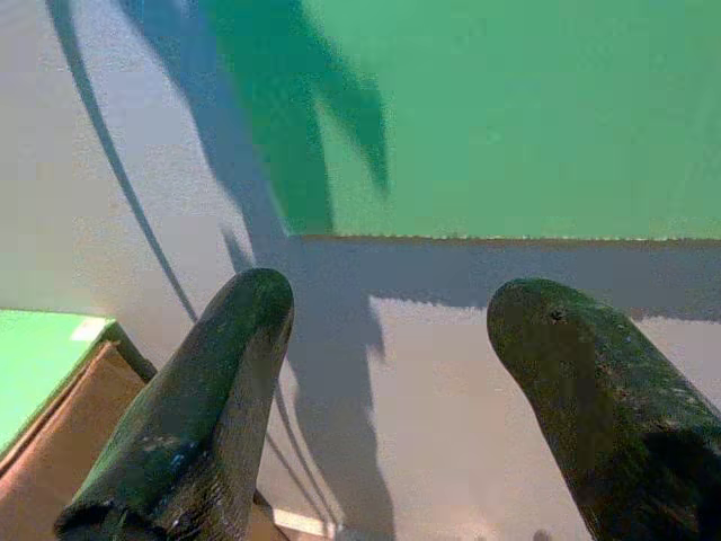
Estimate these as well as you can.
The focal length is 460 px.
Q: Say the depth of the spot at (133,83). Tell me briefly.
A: Depth: 21.5 centimetres.
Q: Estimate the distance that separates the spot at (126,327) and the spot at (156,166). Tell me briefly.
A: Straight line: 20.3 centimetres.
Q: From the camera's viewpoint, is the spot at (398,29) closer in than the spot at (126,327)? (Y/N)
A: Y
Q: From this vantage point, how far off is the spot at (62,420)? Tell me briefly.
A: Around 34.1 centimetres.
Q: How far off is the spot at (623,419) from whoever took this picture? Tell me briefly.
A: It's about 6.2 centimetres away.
